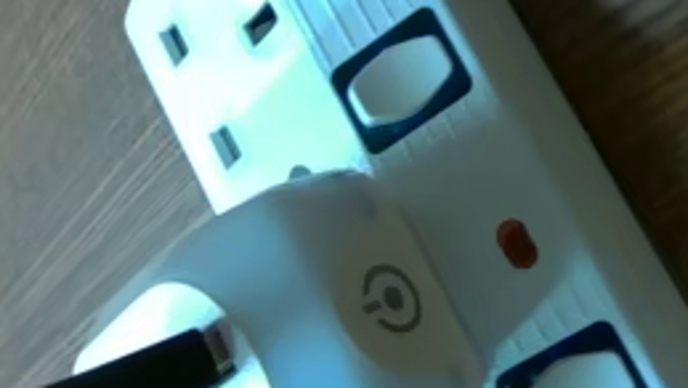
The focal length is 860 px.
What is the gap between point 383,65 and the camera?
5.33 inches

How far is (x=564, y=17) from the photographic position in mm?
135

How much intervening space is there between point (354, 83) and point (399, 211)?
2.3 cm

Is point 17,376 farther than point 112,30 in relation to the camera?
Yes

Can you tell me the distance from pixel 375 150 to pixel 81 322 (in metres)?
0.162

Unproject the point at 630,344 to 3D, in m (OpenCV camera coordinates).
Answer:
(0.041, 0.022, 0.119)

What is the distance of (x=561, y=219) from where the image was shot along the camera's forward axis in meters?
0.123

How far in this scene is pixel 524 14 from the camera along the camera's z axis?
14.1cm

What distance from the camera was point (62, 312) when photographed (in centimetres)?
28.0

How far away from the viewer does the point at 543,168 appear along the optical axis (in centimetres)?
12.5

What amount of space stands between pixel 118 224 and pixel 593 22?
155 millimetres

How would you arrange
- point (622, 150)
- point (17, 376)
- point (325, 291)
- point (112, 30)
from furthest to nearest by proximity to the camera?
point (17, 376) → point (112, 30) → point (622, 150) → point (325, 291)

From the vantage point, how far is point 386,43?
13.6 cm

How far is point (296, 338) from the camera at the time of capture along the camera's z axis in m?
0.111

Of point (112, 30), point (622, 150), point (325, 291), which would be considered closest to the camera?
point (325, 291)

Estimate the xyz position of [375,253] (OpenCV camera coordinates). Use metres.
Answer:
(0.005, 0.008, 0.117)

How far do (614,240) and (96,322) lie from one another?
0.179 m

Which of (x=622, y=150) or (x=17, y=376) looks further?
(x=17, y=376)

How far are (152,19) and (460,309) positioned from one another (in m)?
0.084

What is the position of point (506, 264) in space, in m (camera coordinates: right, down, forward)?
(0.024, 0.011, 0.128)

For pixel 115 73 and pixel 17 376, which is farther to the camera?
pixel 17 376

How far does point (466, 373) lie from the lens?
119 millimetres

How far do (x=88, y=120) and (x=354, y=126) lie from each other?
0.415 feet
